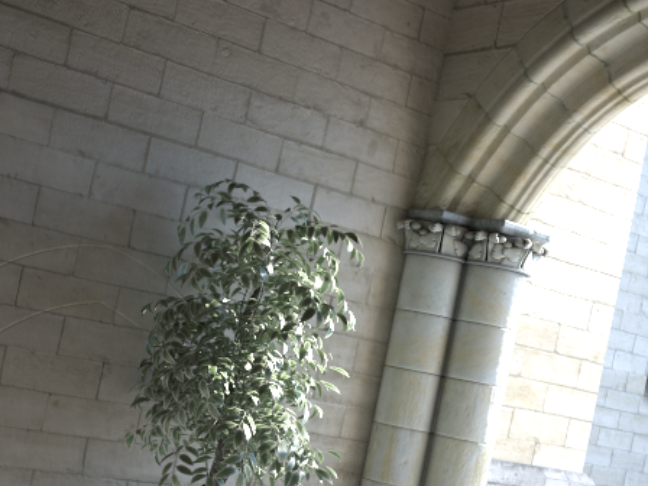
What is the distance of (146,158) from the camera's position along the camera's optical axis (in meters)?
4.52

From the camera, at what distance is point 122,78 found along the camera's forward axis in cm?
446

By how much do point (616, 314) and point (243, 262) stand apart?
505 centimetres

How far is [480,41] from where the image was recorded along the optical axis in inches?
203

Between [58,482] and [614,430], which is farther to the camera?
[614,430]

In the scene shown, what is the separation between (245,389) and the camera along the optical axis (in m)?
4.24

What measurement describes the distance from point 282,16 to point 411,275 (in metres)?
1.12

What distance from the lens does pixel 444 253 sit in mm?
5080

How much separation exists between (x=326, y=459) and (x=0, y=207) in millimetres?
1664

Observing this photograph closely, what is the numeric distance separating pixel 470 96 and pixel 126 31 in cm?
142

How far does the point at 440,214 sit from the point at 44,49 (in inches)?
65.7

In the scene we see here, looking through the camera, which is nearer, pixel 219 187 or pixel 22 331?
pixel 22 331

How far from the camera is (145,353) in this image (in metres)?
4.54

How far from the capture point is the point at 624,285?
29.3ft

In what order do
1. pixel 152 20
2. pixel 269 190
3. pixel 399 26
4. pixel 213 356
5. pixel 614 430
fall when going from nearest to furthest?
pixel 213 356 < pixel 152 20 < pixel 269 190 < pixel 399 26 < pixel 614 430

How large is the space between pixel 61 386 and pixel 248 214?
89cm

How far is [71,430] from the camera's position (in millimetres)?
4375

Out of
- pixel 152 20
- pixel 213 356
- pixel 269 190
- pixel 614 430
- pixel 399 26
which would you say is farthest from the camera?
pixel 614 430

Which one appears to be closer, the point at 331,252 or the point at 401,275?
the point at 331,252

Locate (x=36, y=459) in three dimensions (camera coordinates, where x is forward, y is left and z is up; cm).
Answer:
(430, 98, -74)

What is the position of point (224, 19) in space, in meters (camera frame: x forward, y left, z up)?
(4.70, 0.36, 0.80)

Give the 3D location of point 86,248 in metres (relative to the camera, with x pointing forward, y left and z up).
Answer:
(4.39, 0.82, -0.02)

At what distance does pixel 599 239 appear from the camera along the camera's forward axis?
5.92m
